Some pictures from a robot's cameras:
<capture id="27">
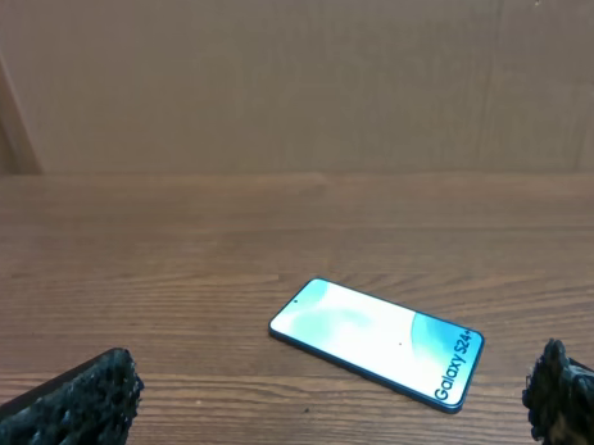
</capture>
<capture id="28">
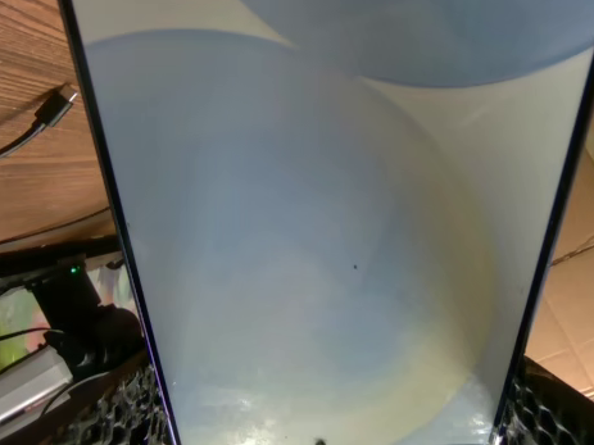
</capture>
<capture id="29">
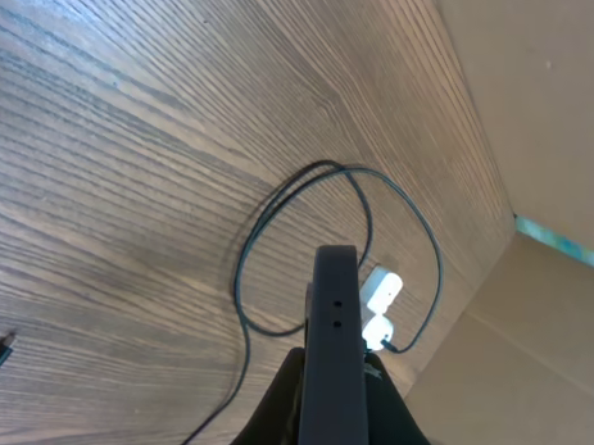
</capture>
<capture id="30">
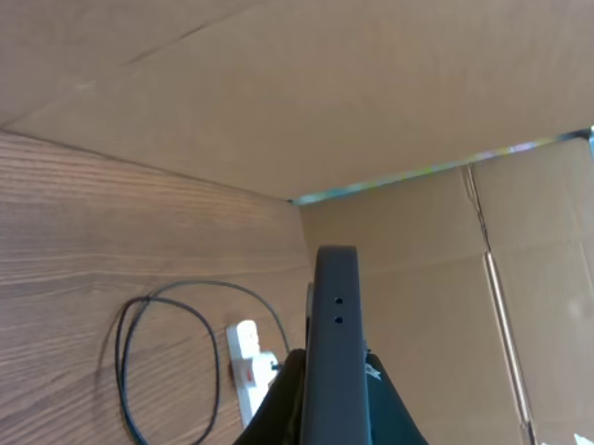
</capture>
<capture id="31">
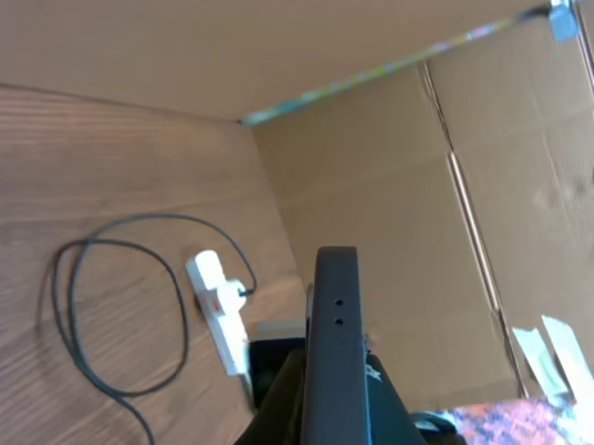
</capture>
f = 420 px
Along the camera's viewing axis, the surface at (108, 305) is 538 mm out.
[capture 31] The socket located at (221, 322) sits 688 mm from the camera.
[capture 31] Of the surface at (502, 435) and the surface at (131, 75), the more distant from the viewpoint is the surface at (502, 435).
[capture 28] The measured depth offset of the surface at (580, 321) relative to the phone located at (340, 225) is 772 mm.
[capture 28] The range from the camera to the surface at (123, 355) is 529 mm.
